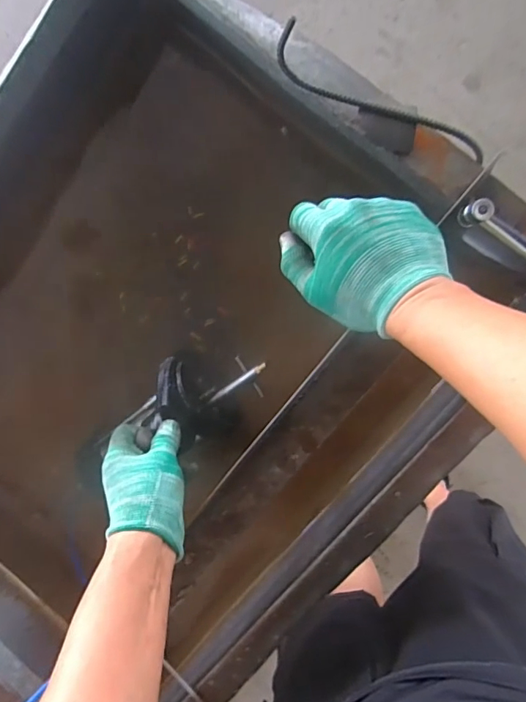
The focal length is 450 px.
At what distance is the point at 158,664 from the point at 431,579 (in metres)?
0.36

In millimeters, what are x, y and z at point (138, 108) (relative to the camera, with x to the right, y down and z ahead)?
(-165, -319, 595)

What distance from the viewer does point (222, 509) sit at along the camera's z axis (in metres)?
0.46

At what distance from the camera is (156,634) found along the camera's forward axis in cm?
34.4

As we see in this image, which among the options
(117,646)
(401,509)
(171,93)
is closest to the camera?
(117,646)

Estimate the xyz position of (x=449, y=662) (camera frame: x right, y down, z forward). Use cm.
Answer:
(18.0, 30.0, 43.5)

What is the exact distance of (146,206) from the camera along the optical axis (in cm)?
61.9

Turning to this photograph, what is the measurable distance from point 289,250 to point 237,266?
255 millimetres

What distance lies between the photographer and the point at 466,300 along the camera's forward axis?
298 mm

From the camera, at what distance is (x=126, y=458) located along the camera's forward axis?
1.358ft

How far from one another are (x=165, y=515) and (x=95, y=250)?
0.40 m

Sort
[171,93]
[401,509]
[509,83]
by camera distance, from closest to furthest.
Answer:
[401,509] → [171,93] → [509,83]

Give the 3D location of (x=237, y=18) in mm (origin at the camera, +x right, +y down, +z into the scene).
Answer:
(-23, -304, 413)

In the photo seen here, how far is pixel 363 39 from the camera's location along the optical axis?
109.3cm

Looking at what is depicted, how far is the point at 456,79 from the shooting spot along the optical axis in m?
1.08

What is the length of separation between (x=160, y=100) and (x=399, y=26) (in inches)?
31.45

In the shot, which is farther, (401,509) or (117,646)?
(401,509)

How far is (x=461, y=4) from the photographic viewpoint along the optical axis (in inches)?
41.14

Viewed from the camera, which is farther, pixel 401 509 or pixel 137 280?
pixel 137 280

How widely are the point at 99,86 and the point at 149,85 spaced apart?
6.8cm

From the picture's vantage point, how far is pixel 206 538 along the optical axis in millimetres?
456

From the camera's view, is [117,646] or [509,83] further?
[509,83]

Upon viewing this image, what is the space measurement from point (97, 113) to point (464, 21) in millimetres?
953
